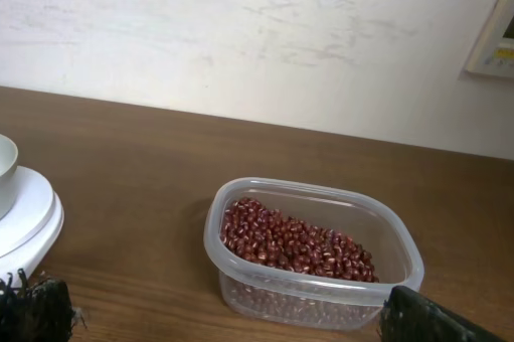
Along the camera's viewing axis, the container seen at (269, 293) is 230 millimeters out.
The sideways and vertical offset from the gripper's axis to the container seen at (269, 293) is 26 millimeters right and 97 millimeters down.
